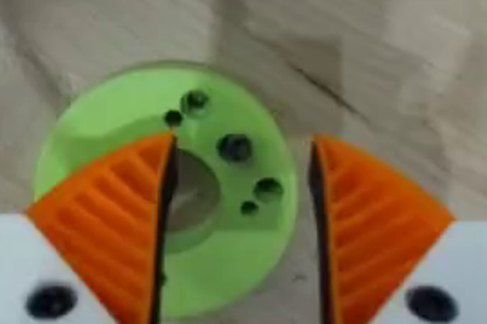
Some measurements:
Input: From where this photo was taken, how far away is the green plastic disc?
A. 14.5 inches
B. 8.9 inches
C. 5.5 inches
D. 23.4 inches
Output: B
